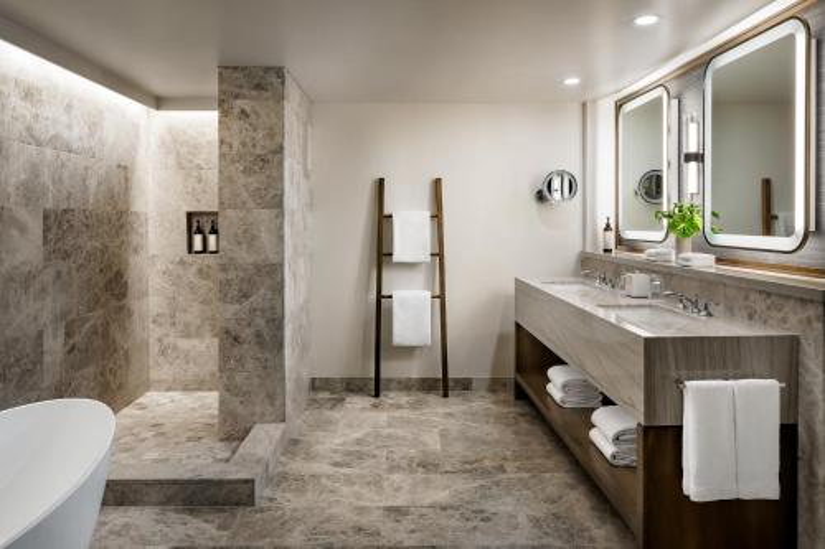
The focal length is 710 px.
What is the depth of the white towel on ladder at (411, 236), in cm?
512.1
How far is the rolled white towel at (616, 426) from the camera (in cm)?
315.0
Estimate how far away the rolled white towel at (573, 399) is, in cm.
408.2
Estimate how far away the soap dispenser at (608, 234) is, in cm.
497.3
